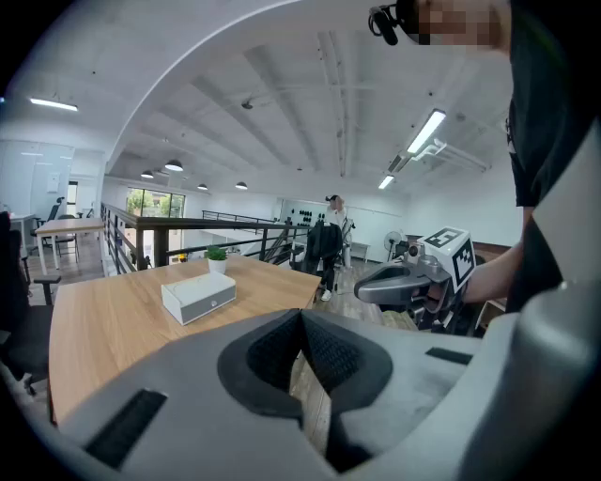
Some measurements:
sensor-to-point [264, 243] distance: 2.07 meters.
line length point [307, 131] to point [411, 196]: 4.58 meters.
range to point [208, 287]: 0.47 meters.
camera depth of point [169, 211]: 4.41 meters.
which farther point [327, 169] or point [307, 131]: Point [327, 169].
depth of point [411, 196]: 4.63 meters.
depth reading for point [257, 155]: 4.62 meters.
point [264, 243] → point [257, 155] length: 4.23 meters.
